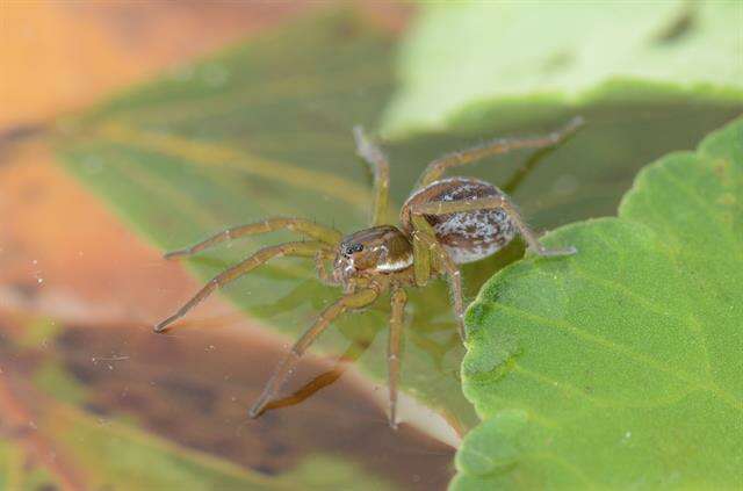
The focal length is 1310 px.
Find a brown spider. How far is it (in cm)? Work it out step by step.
Pixel: (391, 250)
Opposite edges: (154, 330), (579, 124)
Apparent span = √((579 − 154)² + (330 − 124)²) = 472 px
Physical span ≈ 3.8 cm
Distance from the camera = focal length × physical span ÷ apparent span = 1310 × 3.8 ÷ 472 = 10.5 cm
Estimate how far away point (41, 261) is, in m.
0.104
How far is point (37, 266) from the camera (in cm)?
10.3
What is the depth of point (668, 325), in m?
0.090
